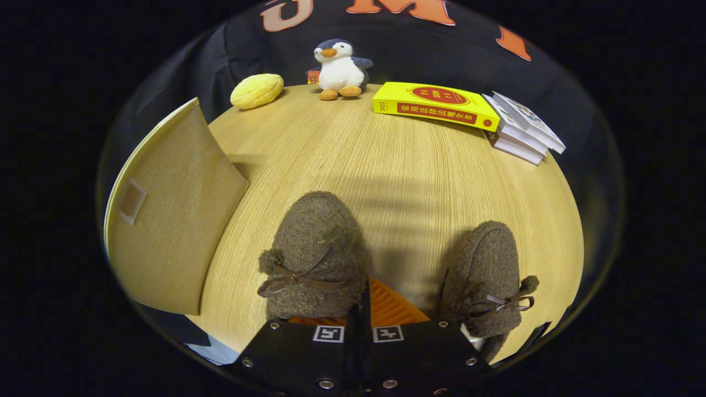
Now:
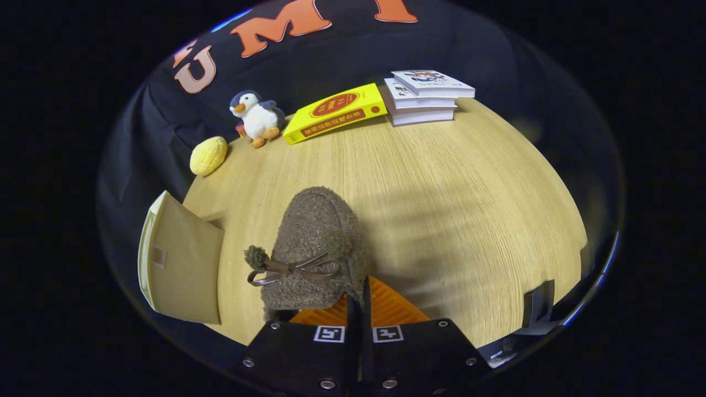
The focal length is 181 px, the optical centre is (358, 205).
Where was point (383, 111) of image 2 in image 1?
[492, 128]
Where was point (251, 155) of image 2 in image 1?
[314, 105]
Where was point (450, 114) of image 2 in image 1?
[538, 160]
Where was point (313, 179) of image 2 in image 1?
[411, 165]
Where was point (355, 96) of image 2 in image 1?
[464, 98]
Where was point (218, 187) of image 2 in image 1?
[256, 126]
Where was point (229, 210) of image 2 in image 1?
[268, 158]
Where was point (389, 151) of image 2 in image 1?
[492, 171]
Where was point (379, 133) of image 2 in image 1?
[481, 148]
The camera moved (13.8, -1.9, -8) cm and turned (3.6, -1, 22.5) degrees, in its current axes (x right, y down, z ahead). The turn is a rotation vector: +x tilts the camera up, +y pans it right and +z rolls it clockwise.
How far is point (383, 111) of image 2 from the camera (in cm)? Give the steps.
Match in image 1: (492, 128)
Lens distortion: too large to triangulate
Estimated depth ≈ 35.4 cm
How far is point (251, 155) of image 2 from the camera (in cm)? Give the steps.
Match in image 1: (314, 105)
Lens distortion: too large to triangulate
Estimated depth ≈ 47.8 cm
